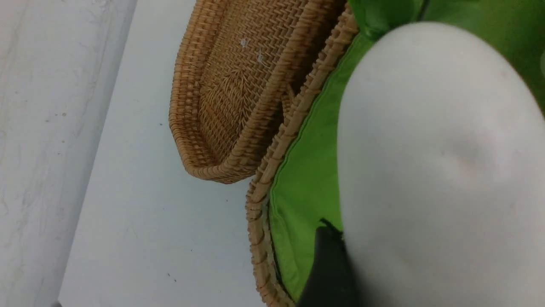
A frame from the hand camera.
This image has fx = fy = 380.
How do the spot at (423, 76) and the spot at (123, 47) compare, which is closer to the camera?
spot at (423, 76)

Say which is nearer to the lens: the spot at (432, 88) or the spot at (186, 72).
spot at (432, 88)

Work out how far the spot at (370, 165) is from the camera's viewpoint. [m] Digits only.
0.083

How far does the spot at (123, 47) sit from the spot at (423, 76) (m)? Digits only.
0.458

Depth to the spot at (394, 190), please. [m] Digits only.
0.078

